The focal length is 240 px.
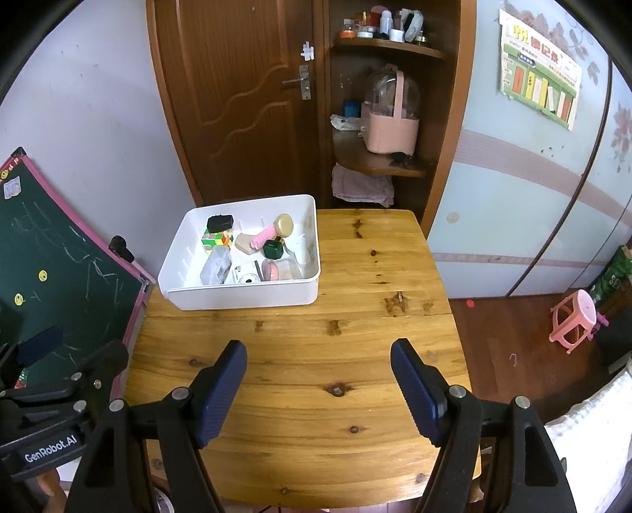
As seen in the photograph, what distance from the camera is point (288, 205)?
539 mm

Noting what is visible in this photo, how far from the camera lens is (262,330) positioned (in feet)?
1.388

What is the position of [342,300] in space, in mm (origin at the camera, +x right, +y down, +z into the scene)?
(43, 41, 457)

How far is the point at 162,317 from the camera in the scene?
0.441 m

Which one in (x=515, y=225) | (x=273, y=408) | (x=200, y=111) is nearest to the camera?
(x=273, y=408)

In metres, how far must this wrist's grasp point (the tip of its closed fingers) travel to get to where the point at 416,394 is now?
0.060

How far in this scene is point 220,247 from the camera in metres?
0.473

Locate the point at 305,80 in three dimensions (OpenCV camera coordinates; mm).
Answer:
(-67, -939, 866)

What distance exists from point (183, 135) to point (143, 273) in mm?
935

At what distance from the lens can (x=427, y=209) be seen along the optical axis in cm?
72.5

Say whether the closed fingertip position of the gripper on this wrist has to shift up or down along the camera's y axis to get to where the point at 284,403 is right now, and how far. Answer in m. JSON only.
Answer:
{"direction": "down", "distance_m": 0.158}

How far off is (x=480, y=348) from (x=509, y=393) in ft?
1.001

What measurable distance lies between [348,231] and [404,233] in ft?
0.458

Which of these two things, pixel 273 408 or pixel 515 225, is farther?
pixel 515 225

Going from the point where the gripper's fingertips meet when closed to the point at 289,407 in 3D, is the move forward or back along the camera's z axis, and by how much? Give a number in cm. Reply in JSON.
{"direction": "forward", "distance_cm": 21.0}

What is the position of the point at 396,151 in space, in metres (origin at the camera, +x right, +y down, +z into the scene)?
(0.266, -0.443, 0.733)

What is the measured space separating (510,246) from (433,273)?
735mm

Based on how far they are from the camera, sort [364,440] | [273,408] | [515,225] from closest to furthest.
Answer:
1. [364,440]
2. [273,408]
3. [515,225]

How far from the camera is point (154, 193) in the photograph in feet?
3.289

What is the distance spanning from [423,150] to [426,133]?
0.200ft

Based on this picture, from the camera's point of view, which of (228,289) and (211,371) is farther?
(228,289)

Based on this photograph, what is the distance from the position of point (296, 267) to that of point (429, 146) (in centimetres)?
56.0

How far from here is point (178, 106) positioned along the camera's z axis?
2.993ft

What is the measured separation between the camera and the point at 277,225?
53.1 centimetres

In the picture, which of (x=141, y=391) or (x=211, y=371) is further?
(x=141, y=391)

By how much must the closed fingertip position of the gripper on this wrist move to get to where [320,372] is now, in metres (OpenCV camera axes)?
(0.001, 0.115, 0.246)

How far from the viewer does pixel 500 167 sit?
0.570 meters
